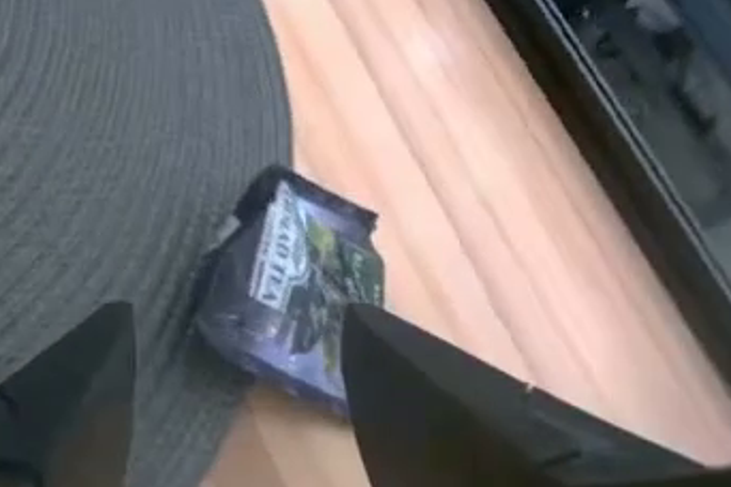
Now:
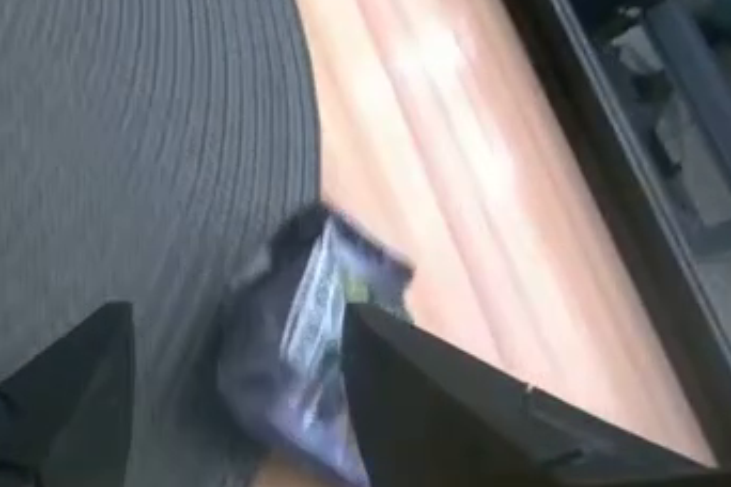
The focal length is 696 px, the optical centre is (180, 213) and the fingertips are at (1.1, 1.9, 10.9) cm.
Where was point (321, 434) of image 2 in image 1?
[299, 359]
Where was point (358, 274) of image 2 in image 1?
[322, 223]
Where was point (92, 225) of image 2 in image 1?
[85, 203]
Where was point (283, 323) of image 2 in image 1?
[251, 269]
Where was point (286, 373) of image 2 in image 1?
[259, 310]
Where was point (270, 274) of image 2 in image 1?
[238, 231]
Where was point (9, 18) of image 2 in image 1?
[6, 38]
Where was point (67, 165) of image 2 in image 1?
[61, 155]
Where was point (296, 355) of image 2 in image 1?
[265, 294]
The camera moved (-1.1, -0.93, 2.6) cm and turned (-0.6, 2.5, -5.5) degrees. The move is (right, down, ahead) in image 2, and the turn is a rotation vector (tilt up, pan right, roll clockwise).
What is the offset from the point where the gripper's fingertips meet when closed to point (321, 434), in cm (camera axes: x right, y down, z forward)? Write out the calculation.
Match in image 1: (299, 359)
Lens distortion: small
Without the rotation = (299, 359) rotated by (0.6, -2.5, 5.5) degrees = (254, 360)
Parallax in y = 360 - 434 = -74 px
Pixels from centre = 360 - 213 = 147 px
Depth = (focal length * move down - pixels from centre * move ahead) / parallax = (696 * (-0.93) - 147 * 2.6) / (-74) = (-647.28 - 382.2) / (-74) = -1029.48 / (-74) = 13.9 cm
Right of the camera = (x - centre x) * depth / focal length = (321 - 180) * 13.9 / 696 = 2.8 cm
Down from the camera = (y - centre y) * depth / focal length = (434 - 213) * 13.9 / 696 = 4.4 cm
Offset = (right, down, depth) - fingertips = (2.8, 4.4, 13.9) - (1.1, 1.9, 10.9) = (1.7, 2.5, 3.0) cm
Between the fingers? no
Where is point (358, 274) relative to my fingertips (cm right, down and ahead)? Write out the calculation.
Match in image 1: (322, 223)
Lens distortion: small
Without the rotation = (322, 223) rotated by (0.6, -2.5, 5.5) degrees = (289, 228)
Parallax in x = 289 - 358 = -69 px
Pixels from centre = 289 - 180 = 109 px
Depth = (focal length * move right - pixels from centre * move ahead) / parallax = (696 * (-1.1) - 109 * 2.6) / (-69) = (-765.6 - 283.4) / (-69) = -1049 / (-69) = 15.2 cm
Right of the camera = (x - centre x) * depth / focal length = (358 - 180) * 15.2 / 696 = 3.9 cm
Down from the camera = (y - centre y) * depth / focal length = (274 - 213) * 15.2 / 696 = 1.3 cm
Offset = (right, down, depth) - fingertips = (3.9, 1.3, 15.2) - (1.1, 1.9, 10.9) = (2.8, -0.6, 4.3) cm
Between the fingers? no
